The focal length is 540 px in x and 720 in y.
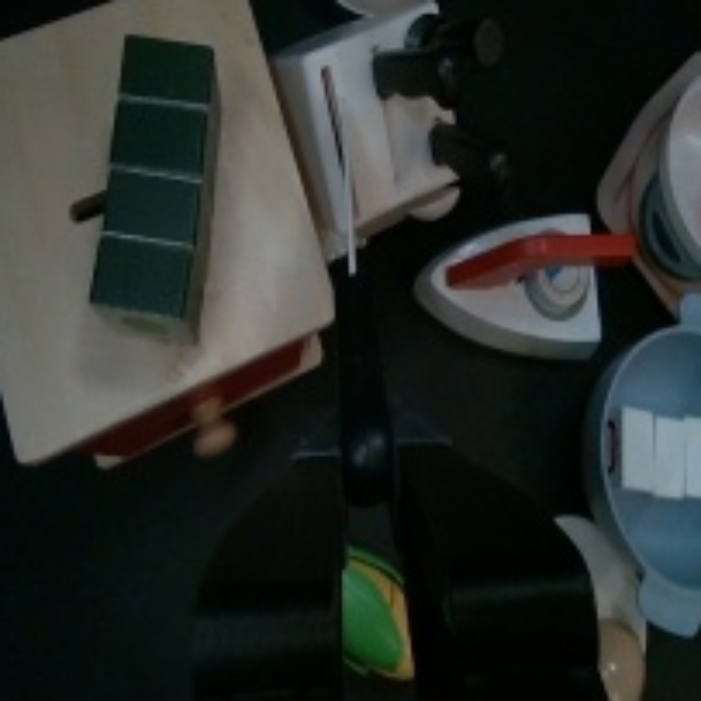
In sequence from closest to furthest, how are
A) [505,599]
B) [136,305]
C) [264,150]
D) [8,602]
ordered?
[505,599]
[136,305]
[264,150]
[8,602]

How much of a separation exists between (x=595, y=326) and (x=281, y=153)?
0.731 ft

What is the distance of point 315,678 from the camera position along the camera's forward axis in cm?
7.0

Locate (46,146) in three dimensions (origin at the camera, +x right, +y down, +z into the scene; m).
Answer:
(-0.134, -0.068, 0.236)

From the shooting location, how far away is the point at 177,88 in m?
0.21

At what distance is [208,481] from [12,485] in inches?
4.52

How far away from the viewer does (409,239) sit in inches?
14.42

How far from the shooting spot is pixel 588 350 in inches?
14.04

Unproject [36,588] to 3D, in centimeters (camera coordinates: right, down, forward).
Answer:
(-18.3, 10.4, 30.9)

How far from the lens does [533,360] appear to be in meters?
0.36

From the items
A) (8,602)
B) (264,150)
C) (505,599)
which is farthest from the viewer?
(8,602)

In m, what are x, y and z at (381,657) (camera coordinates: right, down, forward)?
(0.017, 0.127, 0.297)

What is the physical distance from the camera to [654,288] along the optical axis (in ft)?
1.23

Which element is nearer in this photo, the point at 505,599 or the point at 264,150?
the point at 505,599

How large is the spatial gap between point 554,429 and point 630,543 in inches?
3.00

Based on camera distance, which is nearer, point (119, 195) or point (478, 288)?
point (119, 195)

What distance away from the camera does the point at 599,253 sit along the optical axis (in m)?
0.30

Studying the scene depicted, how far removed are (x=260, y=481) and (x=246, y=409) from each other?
3.5 cm

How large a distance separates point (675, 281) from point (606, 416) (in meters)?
0.12

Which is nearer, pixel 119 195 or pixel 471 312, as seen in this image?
pixel 119 195

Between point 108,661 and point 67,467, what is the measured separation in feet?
0.29

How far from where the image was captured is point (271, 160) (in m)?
0.25

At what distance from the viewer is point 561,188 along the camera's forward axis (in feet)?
1.26
